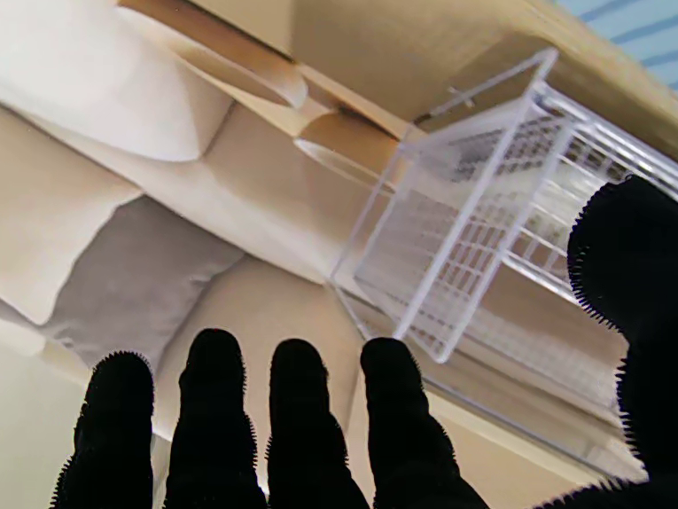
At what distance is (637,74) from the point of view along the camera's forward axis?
221 mm

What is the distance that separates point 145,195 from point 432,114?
0.303 m

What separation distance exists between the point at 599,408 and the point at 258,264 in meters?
0.405

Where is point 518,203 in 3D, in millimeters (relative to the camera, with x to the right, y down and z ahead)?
(91, -26, 244)

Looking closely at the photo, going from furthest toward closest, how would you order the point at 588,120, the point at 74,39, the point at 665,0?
the point at 74,39, the point at 588,120, the point at 665,0

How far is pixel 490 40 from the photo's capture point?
25.7cm

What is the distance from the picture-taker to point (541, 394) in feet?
1.735

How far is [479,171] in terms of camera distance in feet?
0.880

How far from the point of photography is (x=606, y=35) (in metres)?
0.206

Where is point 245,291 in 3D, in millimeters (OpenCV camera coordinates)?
(-100, 39, 516)

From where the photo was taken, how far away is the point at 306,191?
0.518m

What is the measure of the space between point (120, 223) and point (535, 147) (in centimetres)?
41.4

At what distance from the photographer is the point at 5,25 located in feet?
1.490

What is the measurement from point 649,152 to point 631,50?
56 millimetres

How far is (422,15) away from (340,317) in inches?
13.13

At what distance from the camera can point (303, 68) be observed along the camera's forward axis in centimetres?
48.0

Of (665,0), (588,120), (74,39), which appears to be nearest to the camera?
(665,0)

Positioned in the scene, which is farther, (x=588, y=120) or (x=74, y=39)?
(x=74, y=39)

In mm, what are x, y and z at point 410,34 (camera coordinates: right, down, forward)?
(45, -137, 296)

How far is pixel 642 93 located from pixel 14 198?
0.532m

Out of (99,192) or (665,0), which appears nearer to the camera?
(665,0)

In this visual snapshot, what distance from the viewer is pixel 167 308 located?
507mm
